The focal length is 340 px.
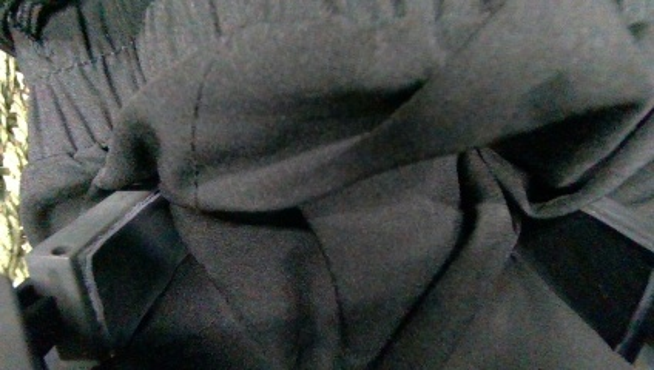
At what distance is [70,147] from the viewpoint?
9.3 cm

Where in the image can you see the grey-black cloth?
(347, 191)

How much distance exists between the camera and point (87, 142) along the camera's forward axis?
0.307 ft

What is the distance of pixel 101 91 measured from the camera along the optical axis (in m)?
0.09

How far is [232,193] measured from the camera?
0.08m

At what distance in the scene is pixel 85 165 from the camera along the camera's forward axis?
0.09 metres
